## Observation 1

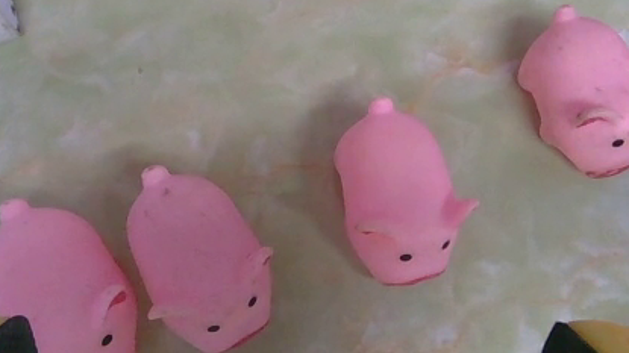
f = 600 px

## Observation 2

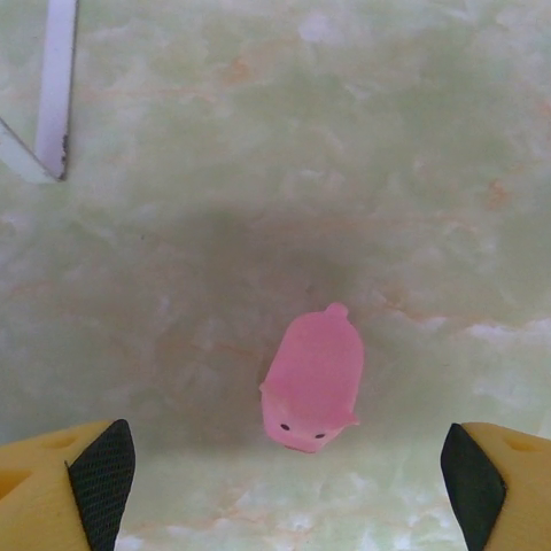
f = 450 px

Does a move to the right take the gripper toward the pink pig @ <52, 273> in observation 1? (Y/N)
N
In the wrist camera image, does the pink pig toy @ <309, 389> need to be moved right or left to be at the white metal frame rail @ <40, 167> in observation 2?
left
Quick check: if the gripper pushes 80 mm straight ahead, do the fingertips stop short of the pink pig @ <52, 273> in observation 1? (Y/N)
N
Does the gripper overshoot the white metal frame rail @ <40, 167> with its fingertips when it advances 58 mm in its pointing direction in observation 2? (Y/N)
N
